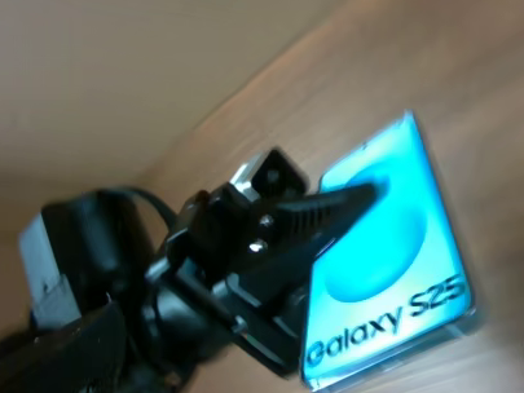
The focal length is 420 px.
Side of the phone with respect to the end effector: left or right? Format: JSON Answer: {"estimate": "right"}
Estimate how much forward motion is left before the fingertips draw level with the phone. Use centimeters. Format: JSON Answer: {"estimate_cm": 4.3}
